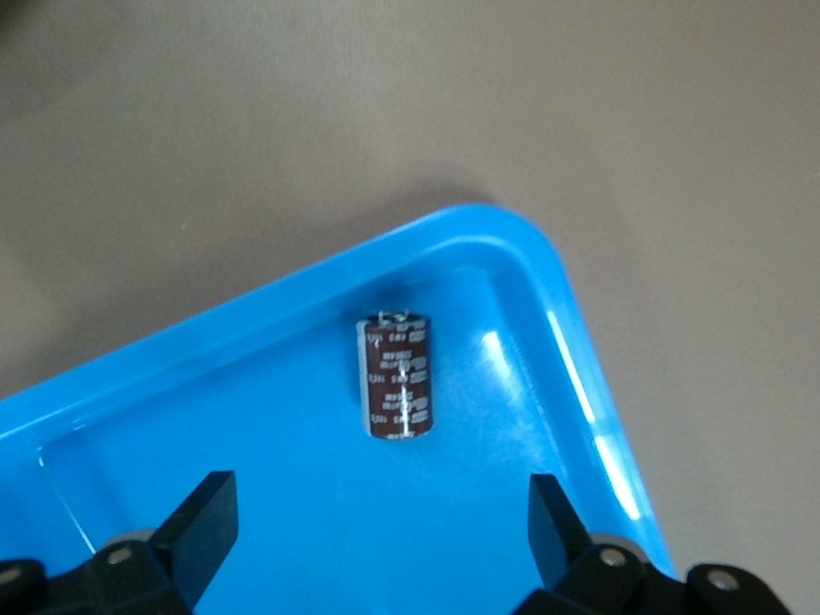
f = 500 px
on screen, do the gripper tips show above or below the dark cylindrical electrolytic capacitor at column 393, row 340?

In the 2D image, the gripper tips are below the dark cylindrical electrolytic capacitor at column 393, row 340.

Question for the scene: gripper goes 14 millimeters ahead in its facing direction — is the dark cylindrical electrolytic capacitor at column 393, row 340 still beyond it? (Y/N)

Y

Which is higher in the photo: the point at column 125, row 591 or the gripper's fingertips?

In the photo, the gripper's fingertips appear higher than the point at column 125, row 591.

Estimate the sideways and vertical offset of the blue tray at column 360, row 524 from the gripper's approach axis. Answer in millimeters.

It's 15 millimeters to the left and 42 millimeters down in the gripper's frame.

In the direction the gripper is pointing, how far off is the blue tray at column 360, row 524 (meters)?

Approximately 0.063 meters.

